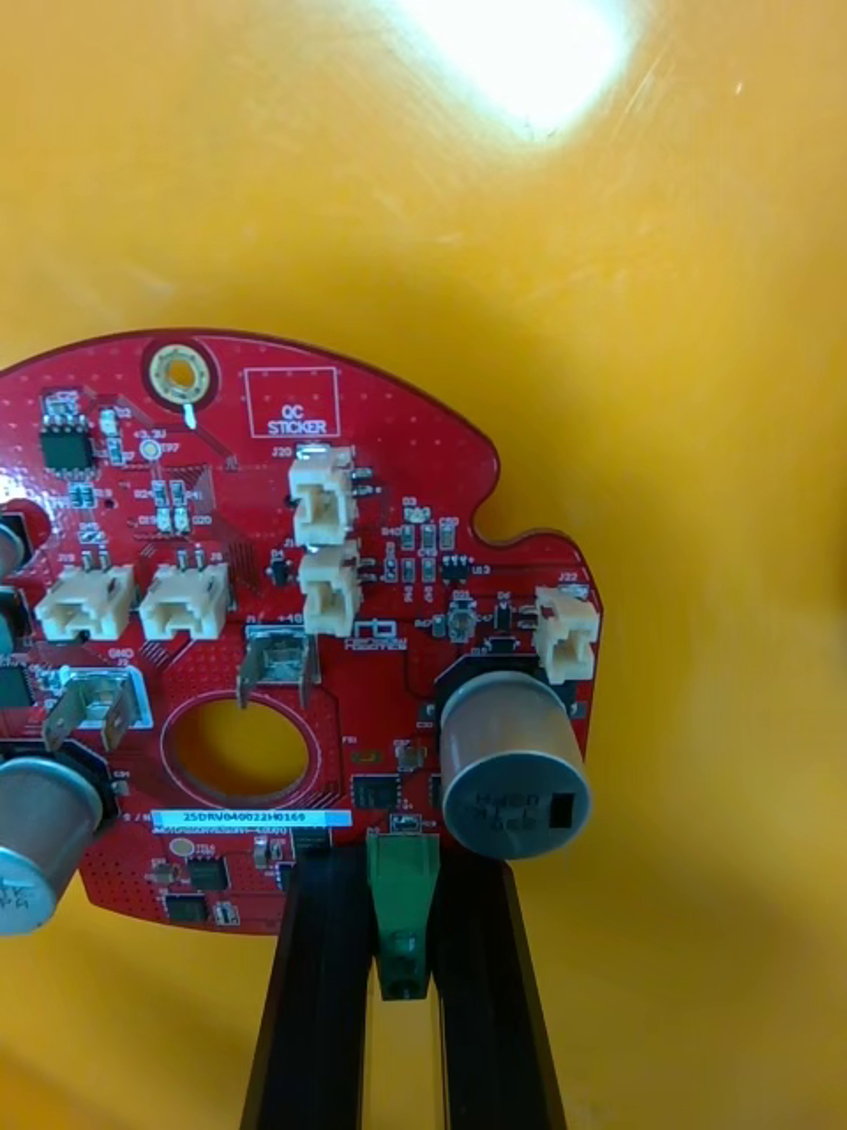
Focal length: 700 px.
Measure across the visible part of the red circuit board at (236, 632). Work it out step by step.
True span ≈ 6.1 cm
Opposite edges: (30, 632), (532, 632)
Span in the image = 532 - 30 = 502 px
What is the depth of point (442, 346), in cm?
8.4
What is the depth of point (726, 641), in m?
0.095
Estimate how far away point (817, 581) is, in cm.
9.1
